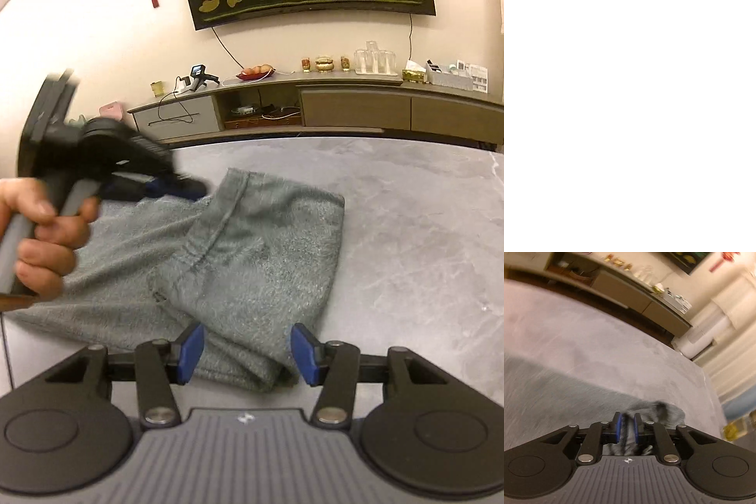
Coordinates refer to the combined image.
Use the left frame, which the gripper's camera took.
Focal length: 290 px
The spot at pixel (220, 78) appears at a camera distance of 68in.
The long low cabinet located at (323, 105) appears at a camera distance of 55in.
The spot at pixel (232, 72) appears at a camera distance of 67in.
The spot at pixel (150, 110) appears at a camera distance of 65in.
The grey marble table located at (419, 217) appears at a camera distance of 12in.
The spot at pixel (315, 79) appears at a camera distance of 53in.
